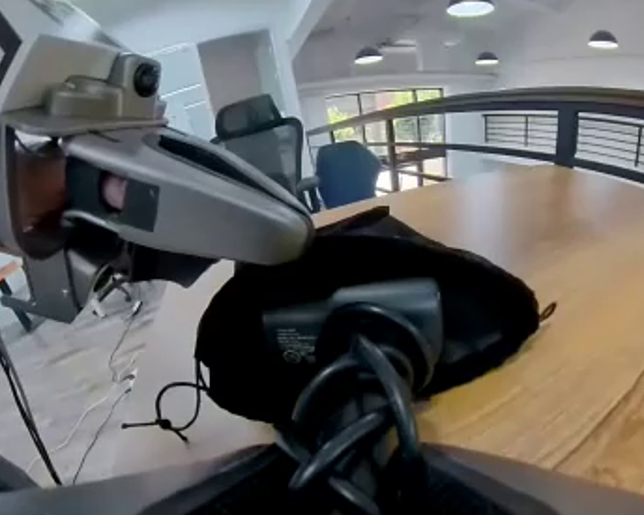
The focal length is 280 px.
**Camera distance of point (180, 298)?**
Approx. 0.36m.

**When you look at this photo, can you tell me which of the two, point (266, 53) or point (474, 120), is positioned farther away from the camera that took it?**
Point (474, 120).

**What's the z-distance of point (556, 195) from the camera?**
Approx. 0.43m.

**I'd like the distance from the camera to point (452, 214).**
Approx. 0.42m.

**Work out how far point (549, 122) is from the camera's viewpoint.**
Approx. 4.61m.

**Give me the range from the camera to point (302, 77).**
Approx. 5.17m.

